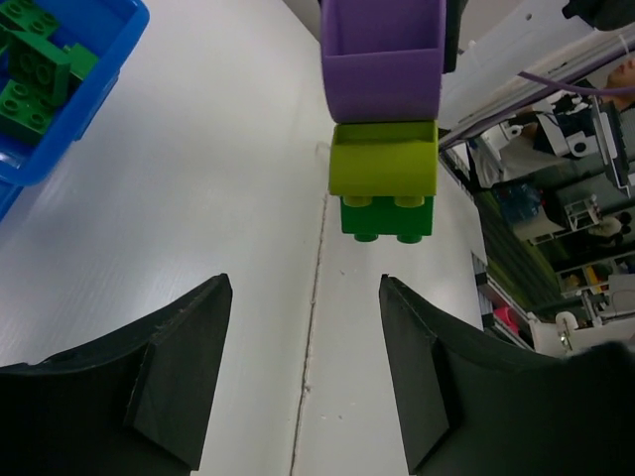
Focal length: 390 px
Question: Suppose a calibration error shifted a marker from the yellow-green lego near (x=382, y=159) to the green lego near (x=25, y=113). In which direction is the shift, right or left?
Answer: left

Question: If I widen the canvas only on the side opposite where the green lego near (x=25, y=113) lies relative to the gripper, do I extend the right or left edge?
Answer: right

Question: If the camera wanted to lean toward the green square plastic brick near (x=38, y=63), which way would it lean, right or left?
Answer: left

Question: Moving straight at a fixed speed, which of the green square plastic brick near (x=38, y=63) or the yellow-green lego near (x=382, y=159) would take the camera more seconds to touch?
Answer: the green square plastic brick

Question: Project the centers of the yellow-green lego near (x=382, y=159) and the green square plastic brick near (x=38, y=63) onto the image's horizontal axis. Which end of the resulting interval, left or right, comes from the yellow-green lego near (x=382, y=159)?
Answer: right

